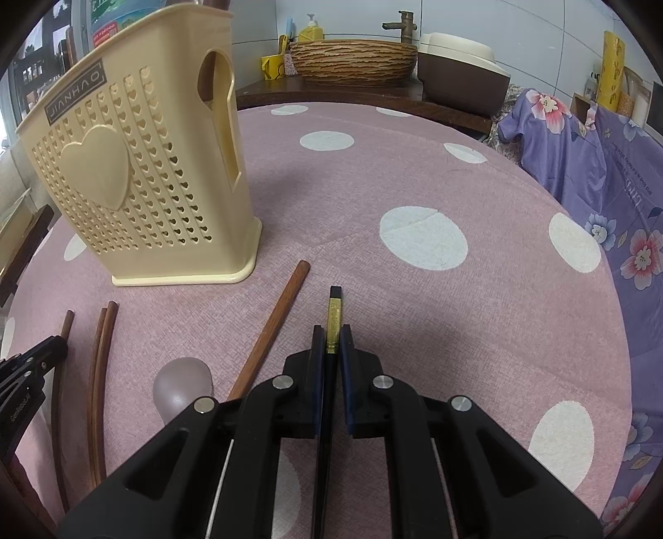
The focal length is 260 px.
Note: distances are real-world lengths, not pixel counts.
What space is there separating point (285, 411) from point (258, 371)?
0.059 m

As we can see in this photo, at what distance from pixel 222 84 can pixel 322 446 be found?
7.17 inches

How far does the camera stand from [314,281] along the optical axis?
156mm

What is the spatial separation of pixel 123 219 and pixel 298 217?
12.9 cm

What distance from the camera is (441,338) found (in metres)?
0.129

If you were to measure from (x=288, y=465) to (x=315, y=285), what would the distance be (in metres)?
0.104

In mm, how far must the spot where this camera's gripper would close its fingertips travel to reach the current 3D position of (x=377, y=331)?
25

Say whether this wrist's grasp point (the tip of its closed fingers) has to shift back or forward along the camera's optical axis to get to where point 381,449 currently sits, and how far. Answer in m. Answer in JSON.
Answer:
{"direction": "back", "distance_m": 0.035}

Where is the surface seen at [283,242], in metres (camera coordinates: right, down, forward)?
(-0.033, -0.018, 0.179)

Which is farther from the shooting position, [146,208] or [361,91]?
[361,91]

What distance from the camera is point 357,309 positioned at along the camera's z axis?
14.3cm

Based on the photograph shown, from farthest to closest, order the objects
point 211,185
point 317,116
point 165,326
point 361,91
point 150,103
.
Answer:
point 361,91
point 317,116
point 165,326
point 211,185
point 150,103

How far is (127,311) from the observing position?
14.1cm

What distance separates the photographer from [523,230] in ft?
0.611

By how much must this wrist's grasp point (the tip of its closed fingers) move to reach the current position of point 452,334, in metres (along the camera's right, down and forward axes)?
(0.069, 0.001, 0.000)

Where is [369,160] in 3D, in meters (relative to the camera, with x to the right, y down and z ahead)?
(0.043, -0.118, 0.259)

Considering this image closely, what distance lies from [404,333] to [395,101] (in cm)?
57.8

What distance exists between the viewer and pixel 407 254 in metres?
0.169

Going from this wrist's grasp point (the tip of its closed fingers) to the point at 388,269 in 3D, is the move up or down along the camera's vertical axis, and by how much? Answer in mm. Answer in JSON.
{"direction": "up", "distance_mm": 36}

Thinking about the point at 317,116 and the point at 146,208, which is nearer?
the point at 146,208

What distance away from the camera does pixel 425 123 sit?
357 millimetres

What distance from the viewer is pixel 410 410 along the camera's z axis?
0.201ft

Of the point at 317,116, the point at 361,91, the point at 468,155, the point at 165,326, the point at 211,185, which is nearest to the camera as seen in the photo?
the point at 211,185

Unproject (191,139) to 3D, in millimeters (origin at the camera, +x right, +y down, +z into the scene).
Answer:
(-57, -53, 84)

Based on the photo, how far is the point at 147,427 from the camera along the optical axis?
0.304 ft

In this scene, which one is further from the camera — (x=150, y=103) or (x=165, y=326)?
(x=165, y=326)

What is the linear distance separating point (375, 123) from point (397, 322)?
1.081ft
